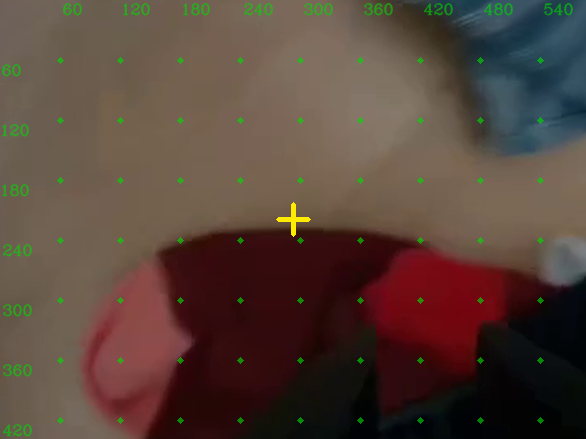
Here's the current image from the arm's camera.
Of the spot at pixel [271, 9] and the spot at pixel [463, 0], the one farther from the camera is the spot at pixel [271, 9].
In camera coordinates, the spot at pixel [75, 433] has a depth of 169 mm.
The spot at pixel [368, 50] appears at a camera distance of 153 mm.
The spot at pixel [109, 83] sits 153 mm from the camera.
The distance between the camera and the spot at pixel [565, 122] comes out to 144 mm.
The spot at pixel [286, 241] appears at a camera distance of 155 mm.
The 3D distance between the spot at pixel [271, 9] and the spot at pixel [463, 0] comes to 51 mm.
